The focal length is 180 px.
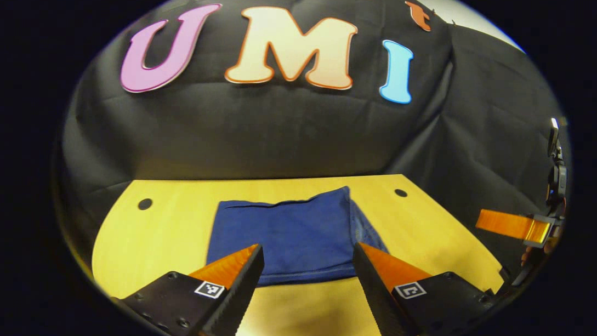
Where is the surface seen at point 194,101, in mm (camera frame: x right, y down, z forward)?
(-263, -192, 357)

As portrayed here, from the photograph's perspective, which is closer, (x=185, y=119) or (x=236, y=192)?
(x=185, y=119)

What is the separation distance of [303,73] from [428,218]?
0.665 m

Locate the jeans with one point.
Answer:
[292, 232]

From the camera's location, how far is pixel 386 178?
0.682 m

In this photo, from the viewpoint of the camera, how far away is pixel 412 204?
21.57 inches

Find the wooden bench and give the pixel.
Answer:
[142, 243]

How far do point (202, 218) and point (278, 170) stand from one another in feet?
0.933

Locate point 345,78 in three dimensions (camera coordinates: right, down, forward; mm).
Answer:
(120, -277, 406)

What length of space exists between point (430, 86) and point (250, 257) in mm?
752

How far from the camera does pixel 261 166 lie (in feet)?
1.726

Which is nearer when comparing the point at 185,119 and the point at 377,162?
the point at 185,119

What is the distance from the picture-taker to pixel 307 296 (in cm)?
24.9

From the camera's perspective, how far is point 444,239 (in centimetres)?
37.1

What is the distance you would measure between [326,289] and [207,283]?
0.305 metres

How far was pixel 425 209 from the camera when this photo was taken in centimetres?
52.5

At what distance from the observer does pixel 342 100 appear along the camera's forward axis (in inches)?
17.55

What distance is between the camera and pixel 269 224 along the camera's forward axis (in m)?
0.417
